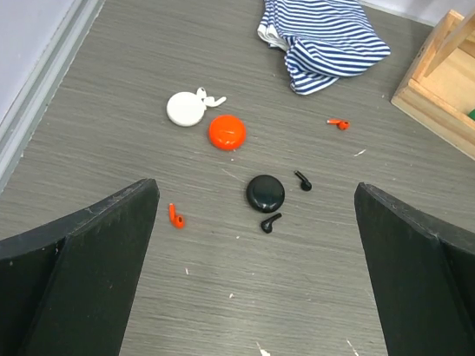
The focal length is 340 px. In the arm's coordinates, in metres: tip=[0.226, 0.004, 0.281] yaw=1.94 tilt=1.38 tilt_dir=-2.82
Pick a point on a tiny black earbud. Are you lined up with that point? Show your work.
Tiny black earbud: at (306, 186)
Going straight down, the gripper lands at: (206, 274)
Gap right in the picture ≈ 0.121 m
Gap up in the picture ≈ 0.112 m
Picture right, in the arm's axes = (cos(yaw), sin(yaw)) = (cos(1.94), sin(1.94)) = (-0.361, 0.933)
Picture up, in the arm's axes = (-sin(yaw), cos(yaw)) = (-0.933, -0.361)
Move = gap right × picture right + gap up × picture up = 0.121 × (-0.361, 0.933) + 0.112 × (-0.933, -0.361) = (-0.148, 0.072) m
New position = tip + move = (0.226, 0.004) + (-0.148, 0.072) = (0.078, 0.076) m
Length of the move = √((-0.148)² + 0.072²) = 0.165 m
Lined up (within 0.02 m)? 0.165 ≥ 0.02, so no
